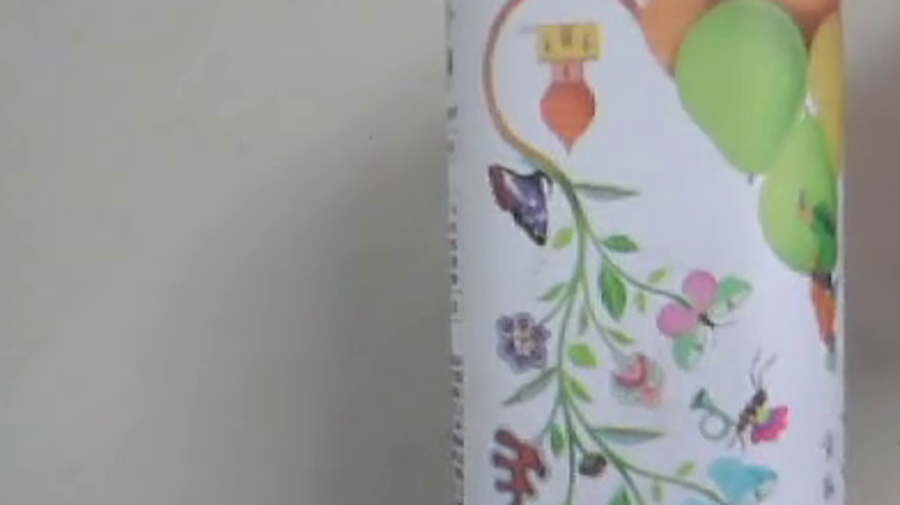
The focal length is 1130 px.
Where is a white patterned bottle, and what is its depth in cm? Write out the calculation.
Location: (646, 26)
Endpoints: (458, 396), (841, 393)
Size in pixels = √((841 - 458)² + (396 - 393)²) = 383 px
Real size ≈ 5.7 cm
Distance from the camera = focal length · real size / size in pixels = 1130 · 5.7 / 383 = 16.8 cm
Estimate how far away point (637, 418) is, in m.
0.160
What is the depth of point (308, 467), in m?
0.239
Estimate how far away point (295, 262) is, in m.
0.237
